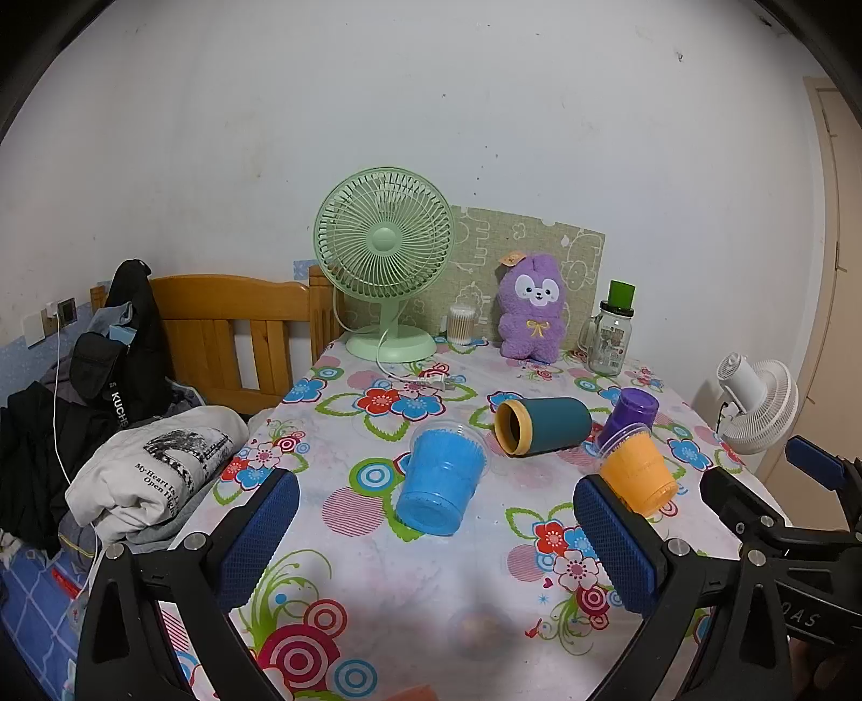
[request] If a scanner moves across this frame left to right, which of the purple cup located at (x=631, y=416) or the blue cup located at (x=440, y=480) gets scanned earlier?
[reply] the blue cup
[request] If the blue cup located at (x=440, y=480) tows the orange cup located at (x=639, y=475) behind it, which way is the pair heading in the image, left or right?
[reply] left
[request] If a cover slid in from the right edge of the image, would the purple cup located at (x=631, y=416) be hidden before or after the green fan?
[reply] before
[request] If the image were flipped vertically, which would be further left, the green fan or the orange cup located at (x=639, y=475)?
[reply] the green fan
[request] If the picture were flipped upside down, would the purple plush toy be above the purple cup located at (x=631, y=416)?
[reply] no
